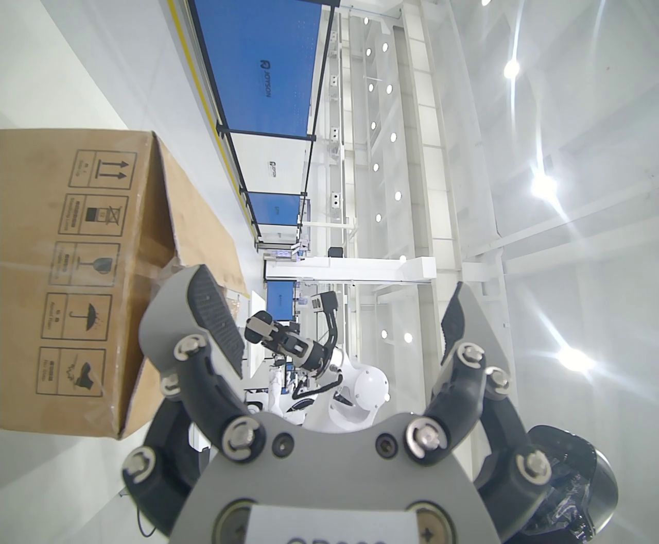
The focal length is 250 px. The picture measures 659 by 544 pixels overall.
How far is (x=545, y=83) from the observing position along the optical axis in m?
3.219

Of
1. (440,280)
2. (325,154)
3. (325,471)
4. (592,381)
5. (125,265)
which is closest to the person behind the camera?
(325,471)

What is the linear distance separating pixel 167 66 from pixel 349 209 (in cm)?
577.6

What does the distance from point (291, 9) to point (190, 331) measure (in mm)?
2627

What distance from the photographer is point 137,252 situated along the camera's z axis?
0.597 feet

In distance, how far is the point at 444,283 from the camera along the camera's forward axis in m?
5.056

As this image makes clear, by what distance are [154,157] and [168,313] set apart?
18.5cm

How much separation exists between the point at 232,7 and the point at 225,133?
144.6 cm

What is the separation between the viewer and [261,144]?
10.560 feet

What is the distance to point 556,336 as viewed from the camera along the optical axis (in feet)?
10.537

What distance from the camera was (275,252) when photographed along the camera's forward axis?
266.30 inches

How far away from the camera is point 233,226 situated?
3.942m

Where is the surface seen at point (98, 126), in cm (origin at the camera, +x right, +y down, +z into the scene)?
(-33.3, -20.3, 31.8)

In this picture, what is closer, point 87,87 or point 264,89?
point 87,87

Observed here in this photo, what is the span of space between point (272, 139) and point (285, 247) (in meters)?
3.734

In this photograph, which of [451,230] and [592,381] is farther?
[451,230]

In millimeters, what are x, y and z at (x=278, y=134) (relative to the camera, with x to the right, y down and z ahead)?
(-734, -1734, 3056)

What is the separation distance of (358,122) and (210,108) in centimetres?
567.3

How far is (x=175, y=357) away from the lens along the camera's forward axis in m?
0.078

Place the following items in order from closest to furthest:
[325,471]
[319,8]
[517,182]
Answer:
[325,471] → [319,8] → [517,182]

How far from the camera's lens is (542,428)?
19.05 inches

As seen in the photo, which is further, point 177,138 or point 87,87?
point 177,138

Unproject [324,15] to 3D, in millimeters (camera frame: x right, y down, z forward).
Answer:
(-103, -2102, 1887)
